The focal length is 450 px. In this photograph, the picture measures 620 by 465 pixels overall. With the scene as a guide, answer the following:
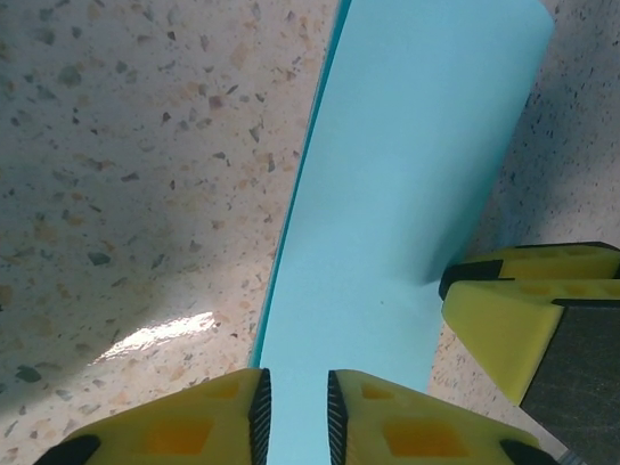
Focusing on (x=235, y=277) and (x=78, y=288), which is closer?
(x=78, y=288)

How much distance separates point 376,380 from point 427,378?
131 millimetres

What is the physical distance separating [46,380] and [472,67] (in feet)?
0.506

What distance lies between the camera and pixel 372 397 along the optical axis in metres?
0.077

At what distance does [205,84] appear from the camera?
92mm

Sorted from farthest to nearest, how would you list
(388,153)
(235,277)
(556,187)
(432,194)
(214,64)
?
(556,187), (432,194), (388,153), (235,277), (214,64)

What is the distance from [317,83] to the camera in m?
0.111

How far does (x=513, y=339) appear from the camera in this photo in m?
0.141

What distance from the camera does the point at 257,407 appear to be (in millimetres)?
78

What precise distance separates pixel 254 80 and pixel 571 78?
17.5 centimetres

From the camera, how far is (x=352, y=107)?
122mm

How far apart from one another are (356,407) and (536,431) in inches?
13.96

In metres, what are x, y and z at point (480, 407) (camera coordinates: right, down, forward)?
(0.097, 0.100, 0.257)

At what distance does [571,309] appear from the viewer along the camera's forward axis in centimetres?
13.0

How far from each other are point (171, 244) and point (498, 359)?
0.110m

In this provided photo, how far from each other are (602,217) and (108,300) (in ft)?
1.041

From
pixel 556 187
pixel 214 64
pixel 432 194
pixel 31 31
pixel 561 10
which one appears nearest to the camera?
pixel 31 31

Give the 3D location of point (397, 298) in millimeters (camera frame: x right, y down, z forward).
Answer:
(32, 24, 165)

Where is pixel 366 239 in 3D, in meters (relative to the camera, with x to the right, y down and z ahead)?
(0.018, 0.002, 0.143)

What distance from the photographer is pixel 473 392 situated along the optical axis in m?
0.244

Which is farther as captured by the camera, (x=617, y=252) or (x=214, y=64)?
(x=617, y=252)

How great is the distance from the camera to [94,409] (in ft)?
0.320

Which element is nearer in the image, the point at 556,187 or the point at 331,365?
the point at 331,365
